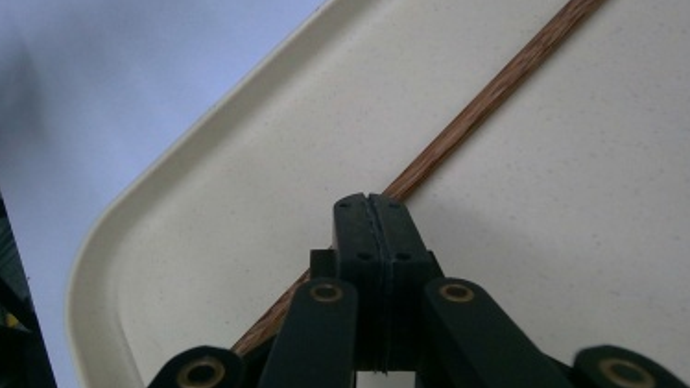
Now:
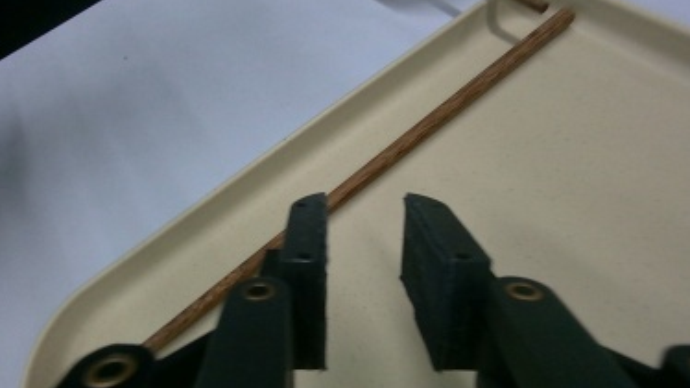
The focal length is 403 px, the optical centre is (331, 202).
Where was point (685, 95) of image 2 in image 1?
out of view
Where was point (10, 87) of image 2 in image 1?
[9, 12]
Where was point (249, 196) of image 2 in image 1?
[283, 87]
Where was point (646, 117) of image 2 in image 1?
out of view
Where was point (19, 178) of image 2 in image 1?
[33, 105]
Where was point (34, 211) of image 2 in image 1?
[53, 137]
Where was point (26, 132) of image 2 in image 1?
[33, 56]
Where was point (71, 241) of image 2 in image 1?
[94, 163]
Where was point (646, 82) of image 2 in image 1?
out of view
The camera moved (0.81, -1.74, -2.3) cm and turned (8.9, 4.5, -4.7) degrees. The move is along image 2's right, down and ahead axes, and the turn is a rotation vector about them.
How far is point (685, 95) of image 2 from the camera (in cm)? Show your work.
Same point in image 1: out of view, so can't triangulate
Depth ≈ 13.9 cm
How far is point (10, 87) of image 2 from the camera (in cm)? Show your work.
Same point in image 1: (9, 12)
Lens distortion: small
With the camera's turn undone = (9, 12) rotated by (-8.9, -4.5, 4.7) degrees = (-8, 48)
Disparity in y = 48 - 87 = -39 px
Pixels from centre = 48 - 202 = -154 px
Depth = (focal length · move down - pixels from centre · move ahead) / disparity = (403 · (-1.74) - (-154) · (-2.3)) / (-39) = (-701.22 - 354.2) / (-39) = -1055.42 / (-39) = 27.1 cm
